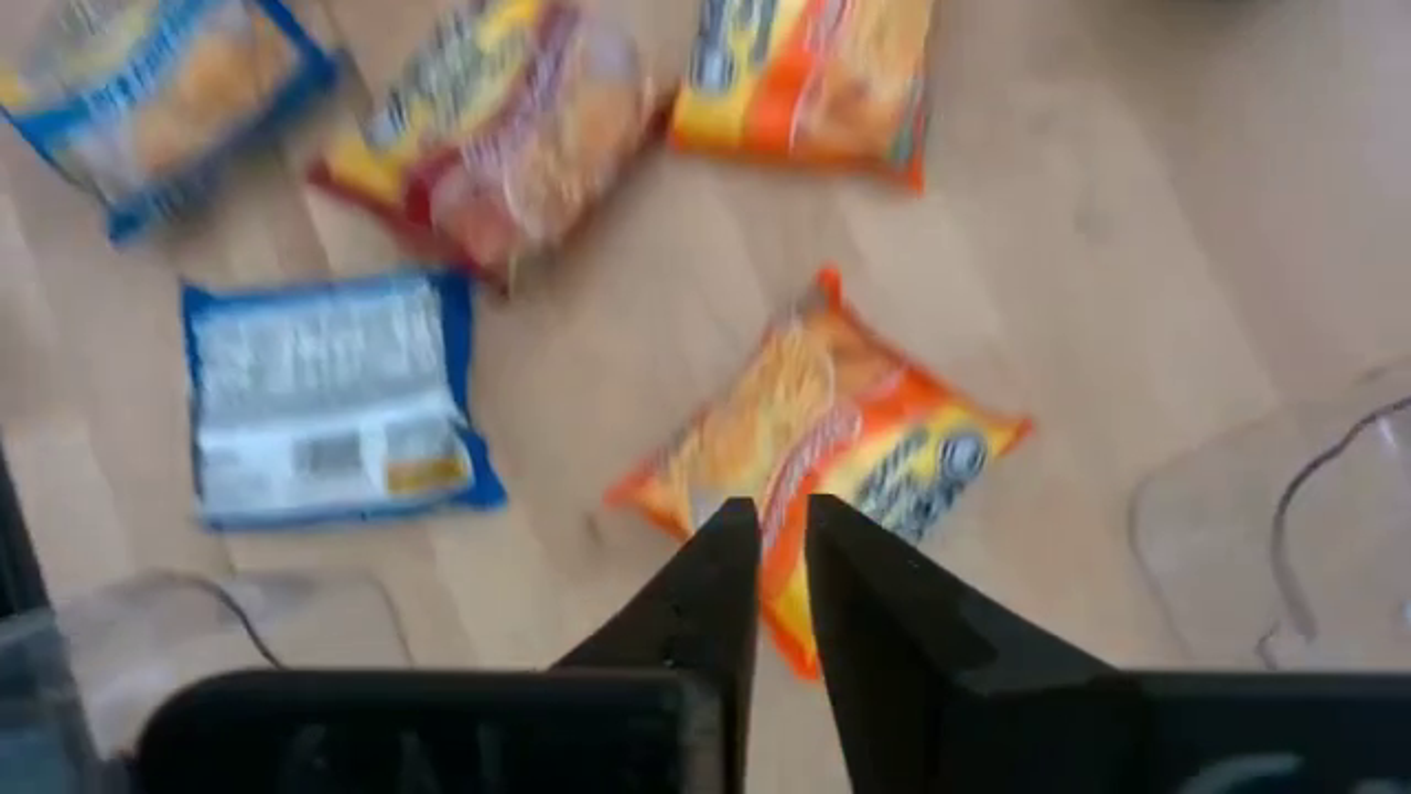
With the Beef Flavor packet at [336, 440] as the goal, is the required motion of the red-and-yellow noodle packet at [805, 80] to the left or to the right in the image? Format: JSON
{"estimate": "left"}
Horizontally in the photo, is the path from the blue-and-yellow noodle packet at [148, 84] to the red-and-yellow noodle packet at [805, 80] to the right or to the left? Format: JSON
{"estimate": "right"}
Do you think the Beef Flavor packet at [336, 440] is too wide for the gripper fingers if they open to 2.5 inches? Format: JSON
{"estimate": true}
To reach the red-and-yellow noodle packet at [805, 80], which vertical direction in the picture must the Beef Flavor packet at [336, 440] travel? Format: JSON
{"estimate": "up"}
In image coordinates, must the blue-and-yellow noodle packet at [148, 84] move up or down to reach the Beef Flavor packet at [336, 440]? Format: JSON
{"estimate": "down"}
